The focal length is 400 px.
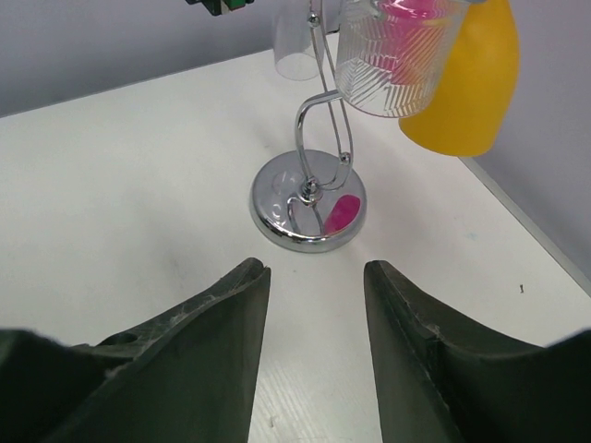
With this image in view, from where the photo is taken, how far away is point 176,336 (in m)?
0.076

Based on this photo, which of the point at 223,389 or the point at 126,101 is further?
the point at 126,101

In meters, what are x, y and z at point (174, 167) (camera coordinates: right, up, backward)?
(-0.157, 0.071, -0.535)

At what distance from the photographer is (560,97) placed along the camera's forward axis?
1.464 ft

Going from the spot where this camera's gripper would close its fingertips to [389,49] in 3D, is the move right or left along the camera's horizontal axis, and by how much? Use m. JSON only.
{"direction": "right", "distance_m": 0.047}

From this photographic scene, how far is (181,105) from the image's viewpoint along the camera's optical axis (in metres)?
0.599

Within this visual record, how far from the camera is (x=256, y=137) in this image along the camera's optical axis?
57.6 cm

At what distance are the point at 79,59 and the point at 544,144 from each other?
657 mm

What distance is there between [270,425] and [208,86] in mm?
487

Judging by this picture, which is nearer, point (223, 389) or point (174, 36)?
point (223, 389)

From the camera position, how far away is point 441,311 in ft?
0.301

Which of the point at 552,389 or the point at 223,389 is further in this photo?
the point at 223,389

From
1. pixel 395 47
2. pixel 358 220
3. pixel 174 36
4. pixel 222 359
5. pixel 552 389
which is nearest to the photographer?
pixel 552 389

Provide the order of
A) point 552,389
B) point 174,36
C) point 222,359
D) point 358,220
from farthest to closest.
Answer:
point 174,36
point 358,220
point 222,359
point 552,389

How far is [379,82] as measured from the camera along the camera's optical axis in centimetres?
24.6

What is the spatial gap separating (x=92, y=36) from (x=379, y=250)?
1.650 feet

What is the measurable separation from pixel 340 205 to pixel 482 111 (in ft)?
0.782

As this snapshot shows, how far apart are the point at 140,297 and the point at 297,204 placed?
20.7cm

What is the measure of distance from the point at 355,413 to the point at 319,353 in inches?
2.64

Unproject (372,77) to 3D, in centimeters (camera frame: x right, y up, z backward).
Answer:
(4.9, 9.0, -24.6)

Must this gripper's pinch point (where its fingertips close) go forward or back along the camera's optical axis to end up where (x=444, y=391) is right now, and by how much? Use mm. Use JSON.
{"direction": "back", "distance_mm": 90}

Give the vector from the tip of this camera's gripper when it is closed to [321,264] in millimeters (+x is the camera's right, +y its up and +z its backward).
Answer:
(24, -33, -322)

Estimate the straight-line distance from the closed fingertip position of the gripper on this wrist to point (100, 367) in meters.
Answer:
0.109

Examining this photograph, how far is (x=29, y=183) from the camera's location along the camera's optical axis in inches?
19.98

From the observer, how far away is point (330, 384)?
0.398m

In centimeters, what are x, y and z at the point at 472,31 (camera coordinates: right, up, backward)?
(11.7, 12.6, -25.4)

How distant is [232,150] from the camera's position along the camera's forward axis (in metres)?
0.558
